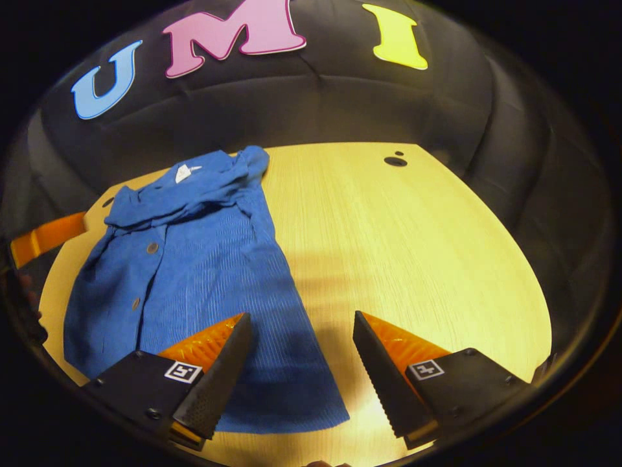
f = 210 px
* **pixel column 259, row 343 range from camera:** 6.4 inches.
* **nearest pick (pixel column 177, row 174, pixel column 424, row 316):** Pixel column 424, row 316.
* **range to pixel column 287, row 210:** 12.4 inches.
* **deeper object, pixel column 434, row 218 vs pixel column 273, row 111:** Pixel column 273, row 111.
* **lens-to-pixel column 184, row 174 distance:** 17.6 inches.
* **straight-line distance pixel column 424, row 316 to pixel column 287, row 210:** 9.7 inches.
